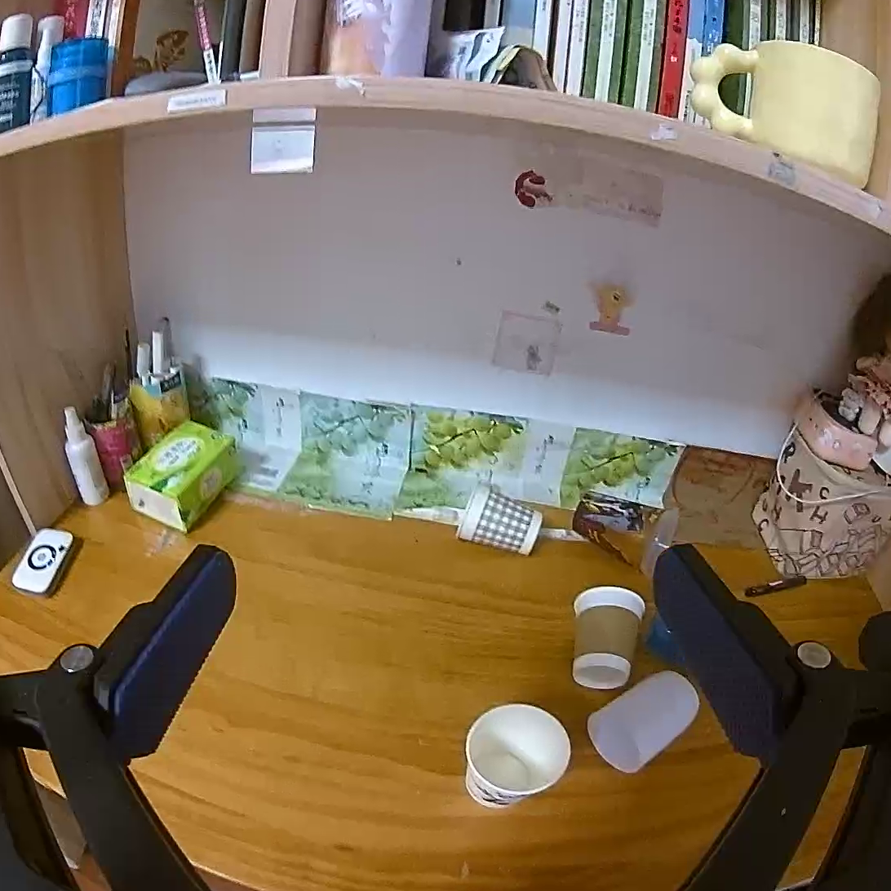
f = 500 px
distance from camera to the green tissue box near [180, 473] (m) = 0.520
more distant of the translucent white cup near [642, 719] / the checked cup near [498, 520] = checked cup
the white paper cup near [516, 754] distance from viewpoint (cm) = 32.1
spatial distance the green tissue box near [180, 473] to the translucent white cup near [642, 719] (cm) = 53.0
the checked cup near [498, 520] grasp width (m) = 0.060
